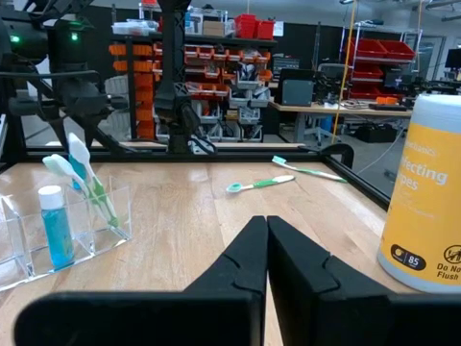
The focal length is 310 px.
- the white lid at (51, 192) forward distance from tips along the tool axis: 20.6 centimeters
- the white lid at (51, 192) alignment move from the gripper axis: Left 20.7 centimeters / down 7.9 centimeters
